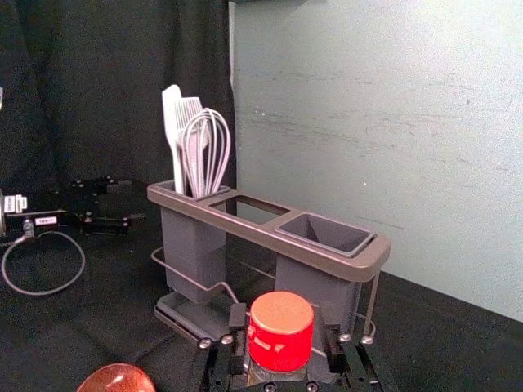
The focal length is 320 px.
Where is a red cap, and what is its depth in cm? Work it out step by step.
Position in the image: (282, 327)
Endpoints: (275, 373), (285, 291)
Span in the image = sqrt((285 - 275)^2 + (373 - 291)^2) = 83 px
True span ≈ 3.8 cm
Depth = focal length * true span / span in the image = 320 * 3.8 / 83 = 14.7 cm
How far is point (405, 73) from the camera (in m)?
0.674
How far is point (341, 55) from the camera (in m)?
0.745
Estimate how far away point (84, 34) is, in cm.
71.8
